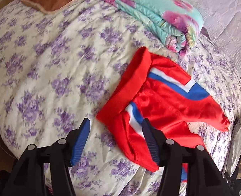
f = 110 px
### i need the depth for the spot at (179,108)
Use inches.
10.9 inches

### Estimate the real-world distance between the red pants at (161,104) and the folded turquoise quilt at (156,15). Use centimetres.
30.7 centimetres

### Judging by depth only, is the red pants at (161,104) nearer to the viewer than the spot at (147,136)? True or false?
False

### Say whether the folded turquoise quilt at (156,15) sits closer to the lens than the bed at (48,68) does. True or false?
False

